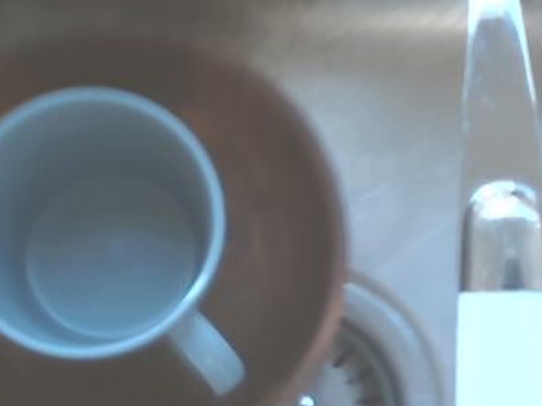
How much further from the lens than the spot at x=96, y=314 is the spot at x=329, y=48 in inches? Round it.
about 3 in
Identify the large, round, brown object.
A bowl or plate
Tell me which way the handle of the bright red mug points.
The mug is a pale blue-grey rather than red, and its handle points toward the lower right.
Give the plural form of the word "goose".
Geese
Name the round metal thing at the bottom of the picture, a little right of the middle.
It is a sink drain.
